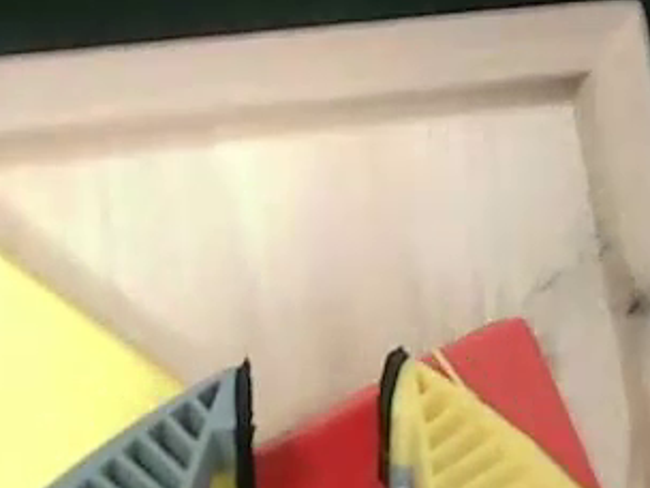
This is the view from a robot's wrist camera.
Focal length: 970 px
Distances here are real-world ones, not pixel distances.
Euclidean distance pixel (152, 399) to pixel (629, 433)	0.071 m
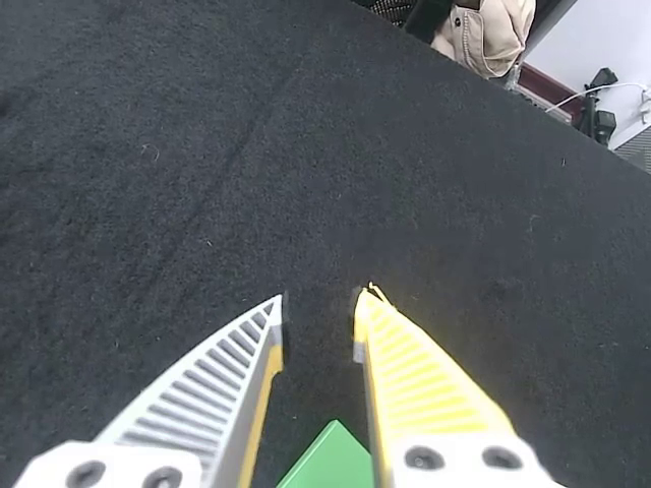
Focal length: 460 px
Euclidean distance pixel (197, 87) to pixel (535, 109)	0.242 m
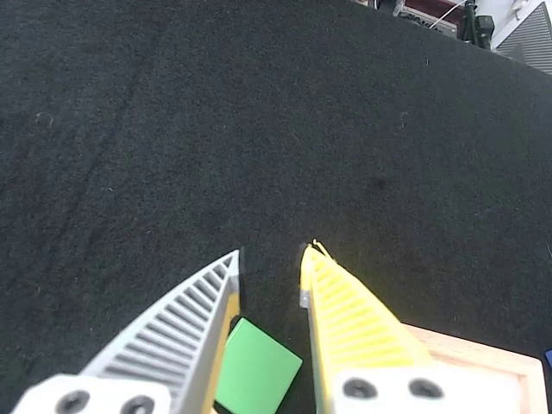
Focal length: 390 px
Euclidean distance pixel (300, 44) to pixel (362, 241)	0.152 m
